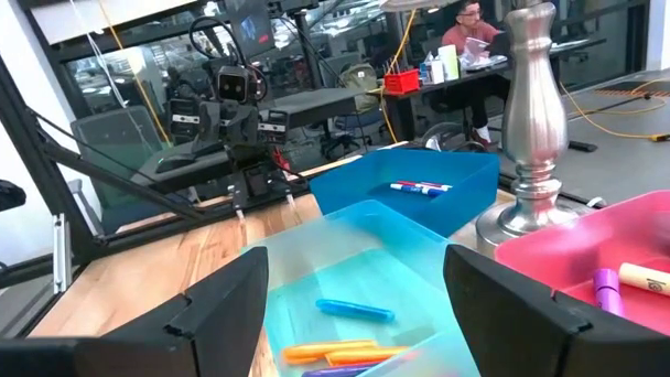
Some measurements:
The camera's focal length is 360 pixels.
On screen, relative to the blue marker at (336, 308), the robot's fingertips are higher.
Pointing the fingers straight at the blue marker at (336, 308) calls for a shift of 0.1 cm to the left and 18.6 cm down.
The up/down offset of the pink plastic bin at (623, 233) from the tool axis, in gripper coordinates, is 8.8 cm down.
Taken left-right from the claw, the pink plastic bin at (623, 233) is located 26.0 cm to the right.
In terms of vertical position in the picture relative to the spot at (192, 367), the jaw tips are further up.
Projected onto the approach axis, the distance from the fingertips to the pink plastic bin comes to 19.7 cm.
